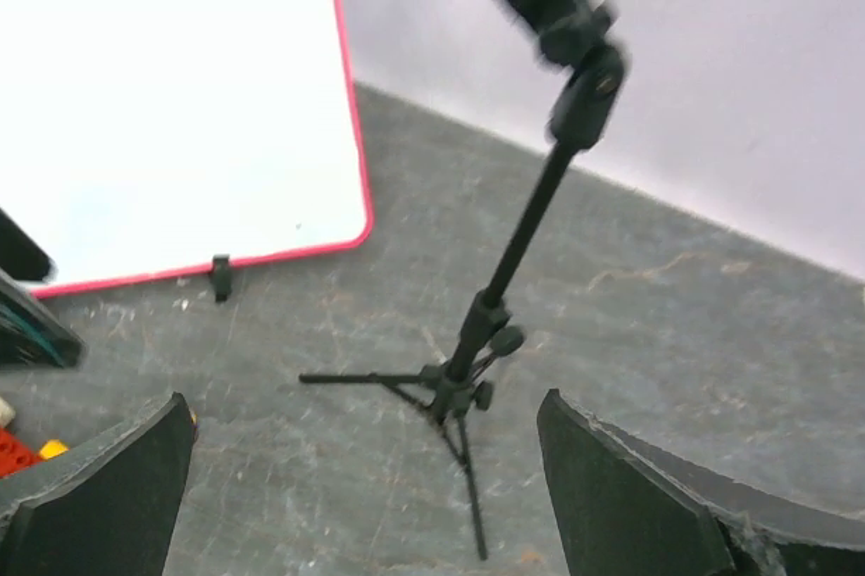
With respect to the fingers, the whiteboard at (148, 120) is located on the left.
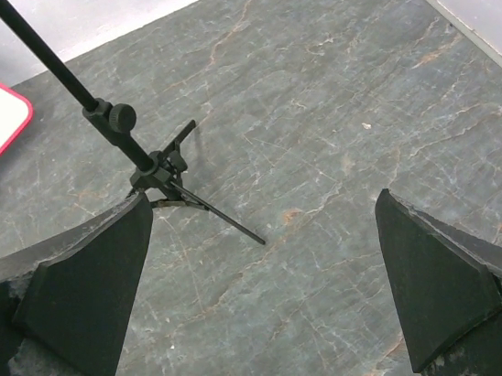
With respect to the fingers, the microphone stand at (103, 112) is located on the left.
